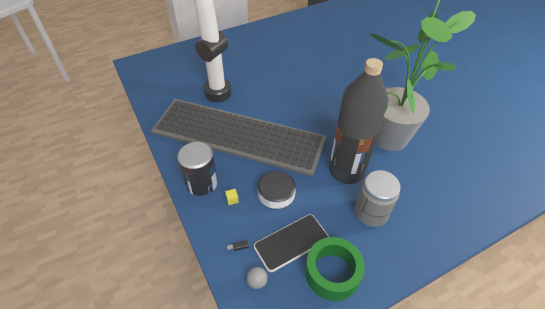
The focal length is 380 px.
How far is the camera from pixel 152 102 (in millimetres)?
1067

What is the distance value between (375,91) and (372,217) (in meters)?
0.264

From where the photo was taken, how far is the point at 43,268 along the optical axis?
139.4 cm

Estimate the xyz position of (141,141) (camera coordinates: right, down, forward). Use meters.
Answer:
(-0.619, -0.059, 1.796)

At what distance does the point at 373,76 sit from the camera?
26.96 inches

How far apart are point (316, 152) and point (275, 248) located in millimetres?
268

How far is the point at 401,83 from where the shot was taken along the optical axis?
1128mm

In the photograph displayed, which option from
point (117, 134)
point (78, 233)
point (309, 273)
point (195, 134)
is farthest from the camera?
point (117, 134)

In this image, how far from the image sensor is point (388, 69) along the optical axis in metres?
1.171

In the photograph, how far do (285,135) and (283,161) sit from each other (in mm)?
84

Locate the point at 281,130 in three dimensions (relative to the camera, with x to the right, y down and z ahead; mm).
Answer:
(22, -62, 978)

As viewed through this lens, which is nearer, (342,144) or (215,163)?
(342,144)

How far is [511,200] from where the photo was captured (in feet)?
2.842

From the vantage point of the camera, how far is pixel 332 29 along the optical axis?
131.0cm

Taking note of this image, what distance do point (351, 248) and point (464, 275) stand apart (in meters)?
0.897

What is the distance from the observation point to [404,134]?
891 mm

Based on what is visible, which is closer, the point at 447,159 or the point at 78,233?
the point at 447,159
